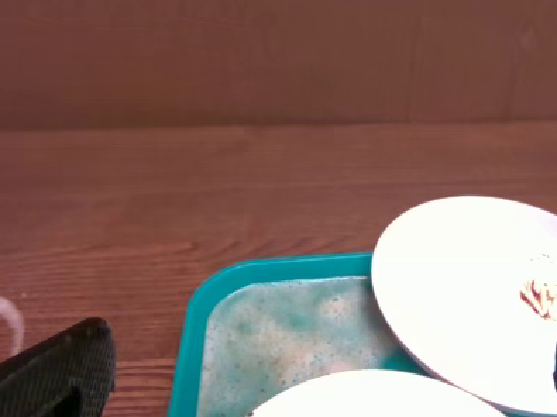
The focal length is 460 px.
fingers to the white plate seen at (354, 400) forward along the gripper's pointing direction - 7 cm.
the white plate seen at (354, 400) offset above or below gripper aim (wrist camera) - Down 11 cm.
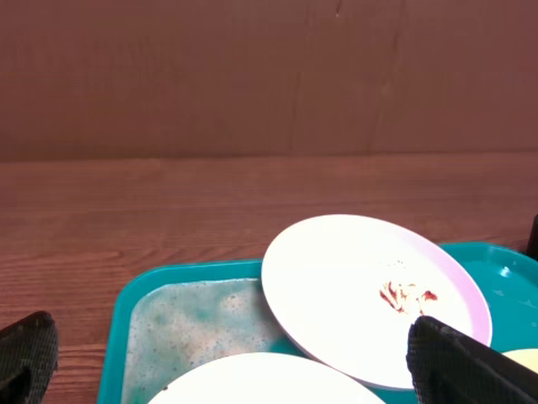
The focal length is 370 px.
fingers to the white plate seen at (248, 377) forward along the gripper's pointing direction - 7 cm.
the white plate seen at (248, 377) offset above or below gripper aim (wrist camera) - Down 11 cm.
